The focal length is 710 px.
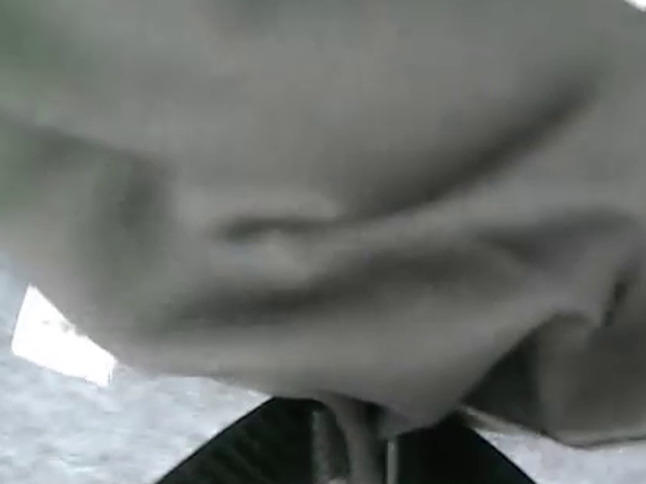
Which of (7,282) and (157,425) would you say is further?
(157,425)

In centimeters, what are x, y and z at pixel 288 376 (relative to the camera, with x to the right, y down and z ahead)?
(-0.6, 2.2, 11.5)

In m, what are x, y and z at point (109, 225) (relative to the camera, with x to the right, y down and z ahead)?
(-0.032, -0.002, 0.111)

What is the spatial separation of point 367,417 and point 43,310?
5.4 centimetres

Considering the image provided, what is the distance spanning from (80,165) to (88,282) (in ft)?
0.060

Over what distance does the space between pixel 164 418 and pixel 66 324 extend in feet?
0.092

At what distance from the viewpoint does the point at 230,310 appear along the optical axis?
0.115m

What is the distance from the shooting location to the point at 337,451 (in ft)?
0.393

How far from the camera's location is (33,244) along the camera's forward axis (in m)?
0.111

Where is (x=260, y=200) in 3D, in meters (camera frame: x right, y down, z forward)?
(-0.009, -0.006, 0.105)

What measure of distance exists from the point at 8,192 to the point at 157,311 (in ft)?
0.089

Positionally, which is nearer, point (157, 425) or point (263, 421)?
point (263, 421)

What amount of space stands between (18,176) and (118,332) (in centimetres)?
2.8

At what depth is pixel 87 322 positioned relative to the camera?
0.384 feet

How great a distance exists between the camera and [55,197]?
0.109 meters

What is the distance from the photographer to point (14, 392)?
14.1 centimetres

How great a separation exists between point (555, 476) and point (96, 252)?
0.083m

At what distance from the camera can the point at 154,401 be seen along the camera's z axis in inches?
5.20

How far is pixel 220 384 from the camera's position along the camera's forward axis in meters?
0.119

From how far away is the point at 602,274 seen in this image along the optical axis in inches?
3.90
